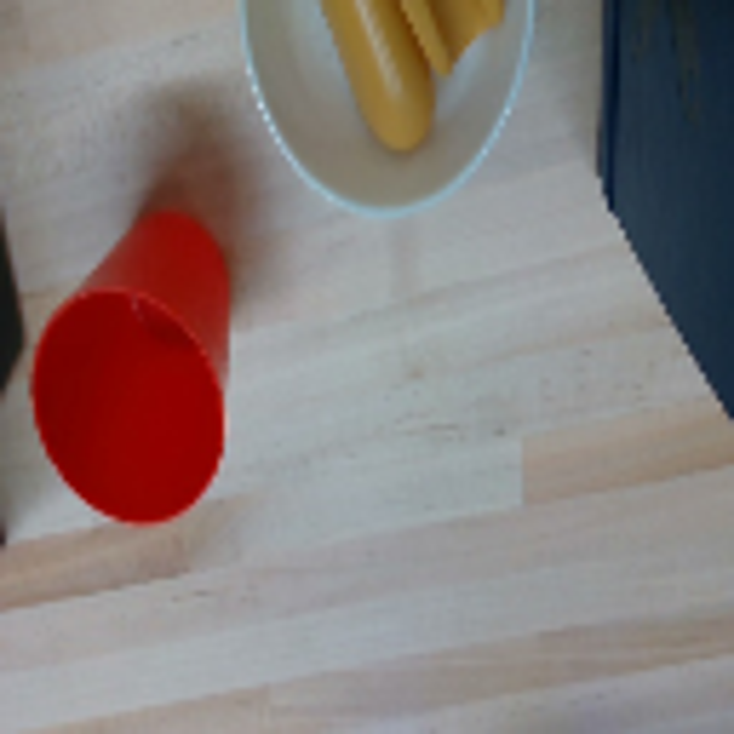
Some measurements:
Report the depth value at the surface at [398, 455]. [m] Roughly is fine.
Answer: 0.37 metres
Please give distance of the surface at [318, 266] from the surface at [358, 341]. [m] Roughly is fine.
Answer: 0.03 metres
What's the depth of the surface at [358, 341] in this frame (m)? Roughly is fine.
Answer: 0.35 metres
How far into the scene is the surface at [329, 232], counting from the camera (m)? Roughly is fine.
Answer: 0.33 metres
depth from camera for the surface at [507, 404]
[m] Roughly is fine.
Answer: 0.36 metres
